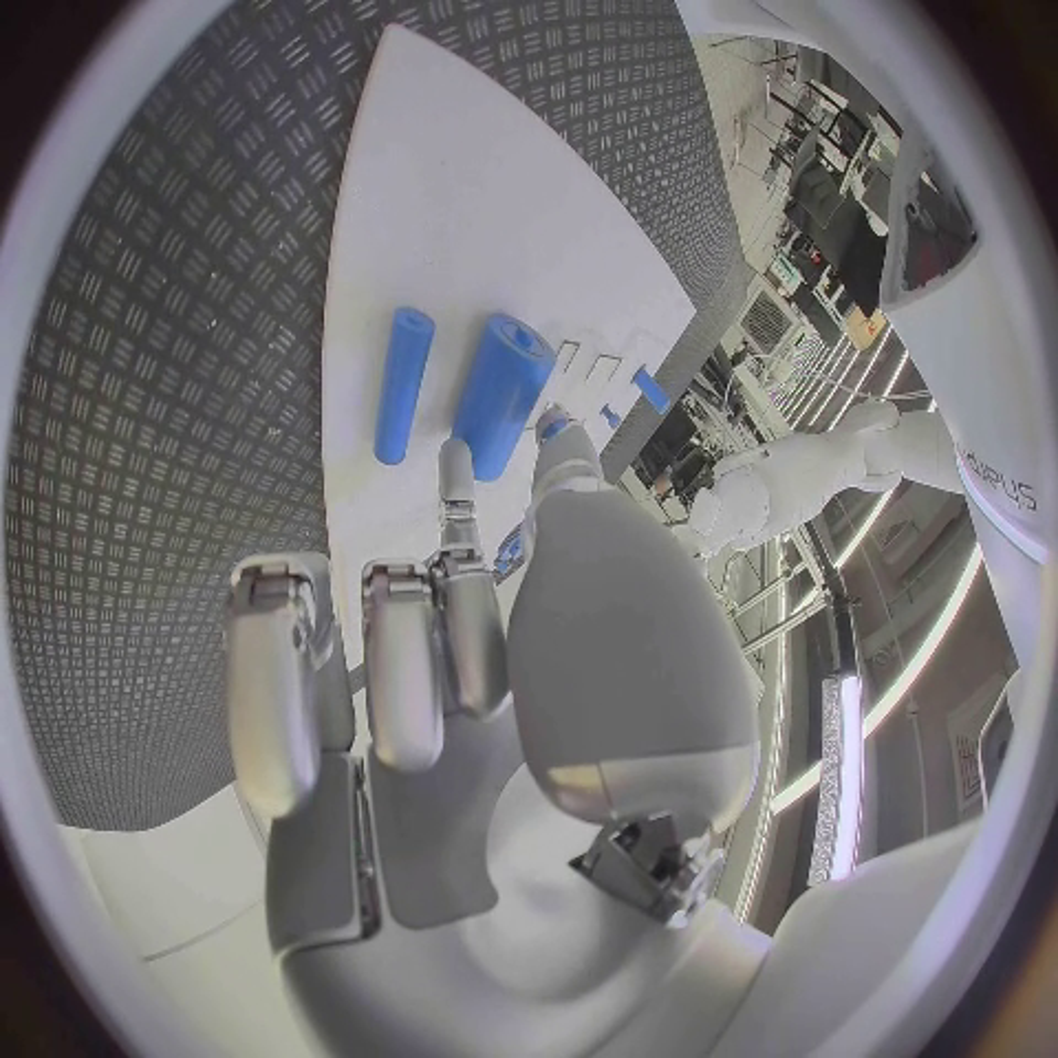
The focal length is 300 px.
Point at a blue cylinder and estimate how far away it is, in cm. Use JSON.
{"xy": [512, 364], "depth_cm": 11.0}
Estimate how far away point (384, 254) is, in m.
0.07
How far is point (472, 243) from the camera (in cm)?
8.9
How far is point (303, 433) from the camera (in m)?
0.10
